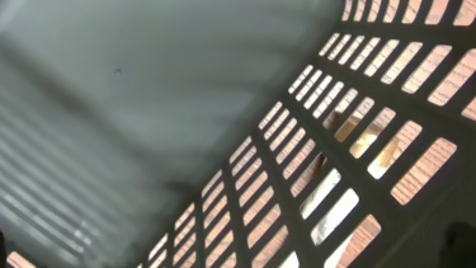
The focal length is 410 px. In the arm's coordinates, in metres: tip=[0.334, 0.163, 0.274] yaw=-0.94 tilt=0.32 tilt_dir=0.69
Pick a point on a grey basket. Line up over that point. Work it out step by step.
Grey basket: at (462, 66)
Where the gripper would land: (219, 96)
Gap right in the picture ≈ 0.099 m
Gap up in the picture ≈ 0.037 m
Picture right, in the arm's axes = (cos(yaw), sin(yaw)) = (cos(-0.94), sin(-0.94)) = (0.590, -0.808)
Picture up, in the arm's axes = (-sin(yaw), cos(yaw)) = (0.808, 0.590)
Move = gap right · picture right + gap up · picture up = 0.099 · (0.590, -0.808) + 0.037 · (0.808, 0.590) = (0.088, -0.058) m
New position = tip + move = (0.334, 0.163) + (0.088, -0.058) = (0.422, 0.105) m
Distance to move = √(0.088² + (-0.058)²) = 0.105 m
Already lined up (within 0.02 m)? 0.105 ≥ 0.02, so no
